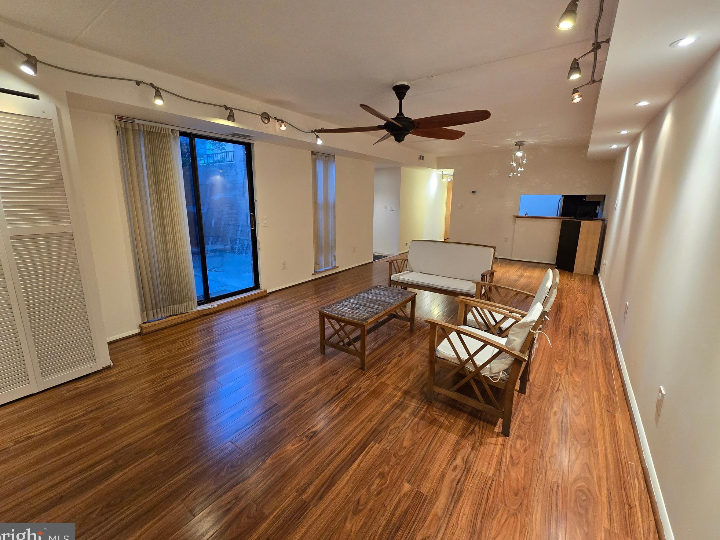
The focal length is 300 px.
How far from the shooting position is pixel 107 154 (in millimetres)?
2974

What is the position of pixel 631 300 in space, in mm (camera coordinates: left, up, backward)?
(-2474, -283, -2774)

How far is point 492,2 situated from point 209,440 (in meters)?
3.19

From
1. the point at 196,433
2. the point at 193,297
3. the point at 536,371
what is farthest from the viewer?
the point at 193,297

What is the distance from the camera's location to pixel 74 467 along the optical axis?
1717 mm

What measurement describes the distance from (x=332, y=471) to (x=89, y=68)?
3.52 m

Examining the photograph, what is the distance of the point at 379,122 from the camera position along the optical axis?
4990 millimetres

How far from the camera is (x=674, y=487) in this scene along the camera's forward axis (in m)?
1.36

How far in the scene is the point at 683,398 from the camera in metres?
1.42

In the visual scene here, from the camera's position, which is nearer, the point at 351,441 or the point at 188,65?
the point at 351,441

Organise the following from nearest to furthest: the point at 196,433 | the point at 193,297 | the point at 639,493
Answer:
the point at 639,493, the point at 196,433, the point at 193,297

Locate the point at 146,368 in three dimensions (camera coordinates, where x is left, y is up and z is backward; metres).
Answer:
(1.90, -0.88, -2.71)

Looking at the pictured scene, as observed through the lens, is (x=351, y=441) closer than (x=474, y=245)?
Yes

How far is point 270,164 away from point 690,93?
4.38 metres

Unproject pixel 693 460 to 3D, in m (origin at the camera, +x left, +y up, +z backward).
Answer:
(-1.37, -0.78, -1.25)

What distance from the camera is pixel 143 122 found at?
3196 millimetres

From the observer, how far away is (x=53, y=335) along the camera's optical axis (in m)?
2.35

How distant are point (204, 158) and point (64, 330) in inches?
98.3

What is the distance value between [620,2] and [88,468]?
11.4 ft

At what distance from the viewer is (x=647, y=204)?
2.78 m

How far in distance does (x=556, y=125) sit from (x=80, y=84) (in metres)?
5.89

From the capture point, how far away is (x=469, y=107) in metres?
3.81
